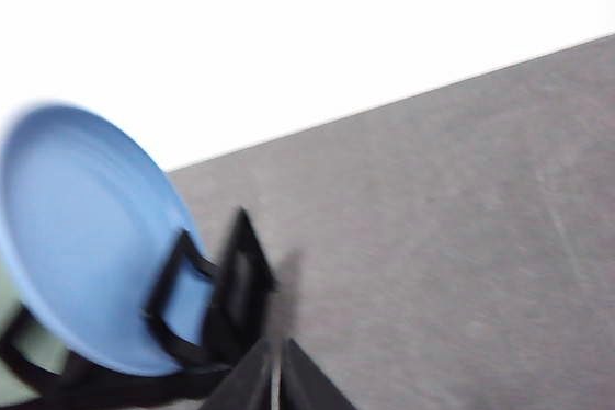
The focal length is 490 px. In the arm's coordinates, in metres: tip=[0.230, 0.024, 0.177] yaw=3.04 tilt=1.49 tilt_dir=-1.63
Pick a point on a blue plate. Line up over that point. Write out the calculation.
Blue plate: pixel (94, 231)
Where the gripper would land: below the image
Error right in the image ~ -0.146 m
Error up in the image ~ 0.219 m
Image right, in the arm's axes = (cos(yaw), sin(yaw)) = (cos(3.04), sin(3.04)) = (-0.995, 0.101)
Image up, in the arm's axes = (-sin(yaw), cos(yaw)) = (-0.101, -0.995)
Move = error right * image right + error up * image up = -0.146 * (-0.995, 0.101) + 0.219 * (-0.101, -0.995) = (0.123, -0.233) m
New position = tip + move = (0.230, 0.024) + (0.123, -0.233) = (0.353, -0.209) m
Distance to move = sqrt(0.123**2 + (-0.233)**2) = 0.263 m
Lined up before the move (within 0.02 m)? 0.263 >= 0.02, so no
